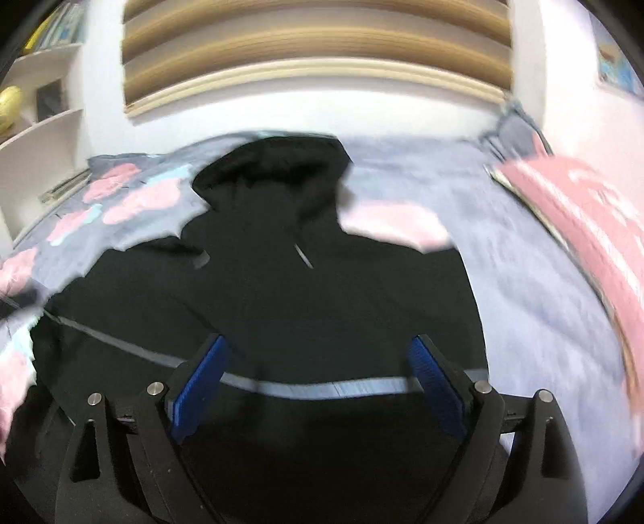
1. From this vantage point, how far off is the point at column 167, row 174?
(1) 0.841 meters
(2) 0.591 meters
2
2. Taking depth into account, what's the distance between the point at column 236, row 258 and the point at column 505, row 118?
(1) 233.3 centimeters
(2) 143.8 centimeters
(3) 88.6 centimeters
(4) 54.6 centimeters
3
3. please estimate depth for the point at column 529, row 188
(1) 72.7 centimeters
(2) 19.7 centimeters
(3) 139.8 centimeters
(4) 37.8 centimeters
4
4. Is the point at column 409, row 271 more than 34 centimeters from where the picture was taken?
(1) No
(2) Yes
1
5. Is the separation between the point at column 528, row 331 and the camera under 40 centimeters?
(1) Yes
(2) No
1
